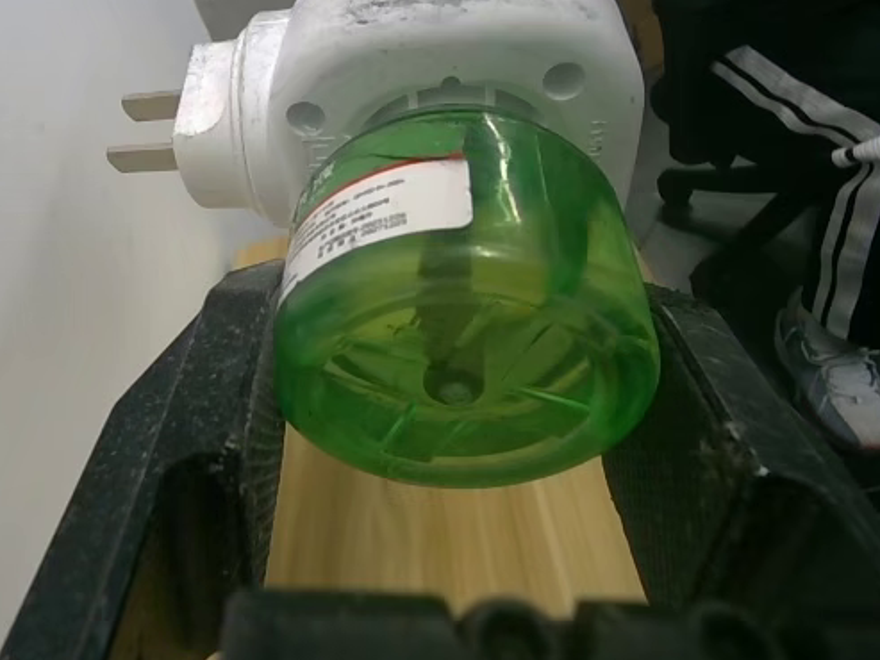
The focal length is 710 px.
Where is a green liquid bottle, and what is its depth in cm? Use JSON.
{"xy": [468, 343], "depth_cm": 6.9}
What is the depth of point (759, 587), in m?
0.06
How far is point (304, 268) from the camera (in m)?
0.08
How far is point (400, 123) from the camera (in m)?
0.08
